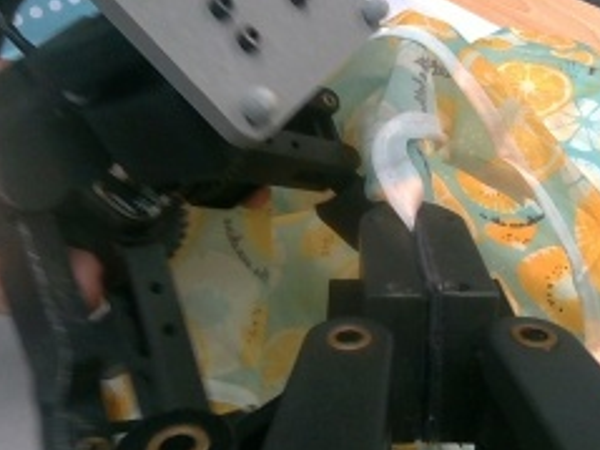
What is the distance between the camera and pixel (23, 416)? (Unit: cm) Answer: 24.7 centimetres
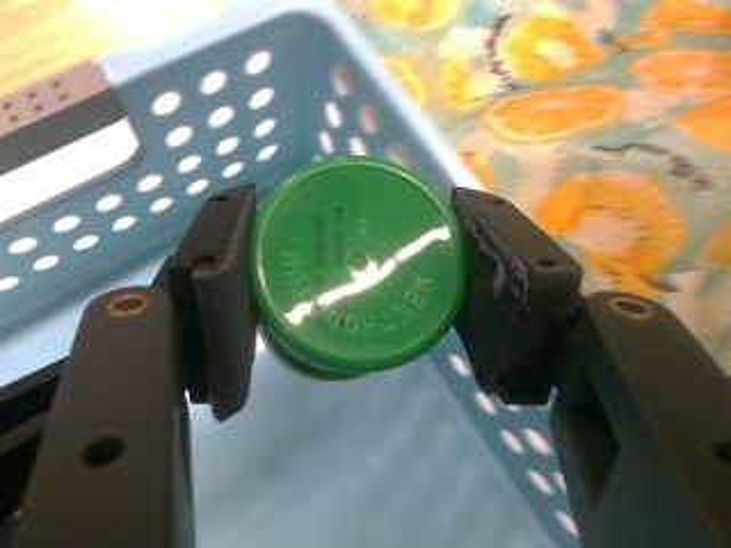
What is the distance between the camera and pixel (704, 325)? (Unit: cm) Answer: 18.4 centimetres
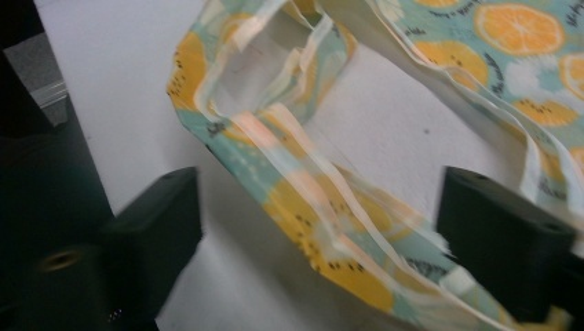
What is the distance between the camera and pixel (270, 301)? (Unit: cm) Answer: 12.0 centimetres
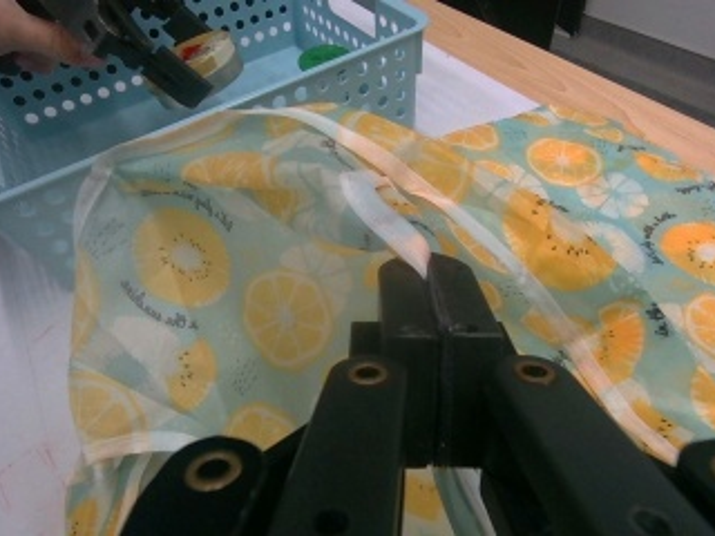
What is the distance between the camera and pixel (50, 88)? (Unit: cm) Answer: 40.2 centimetres
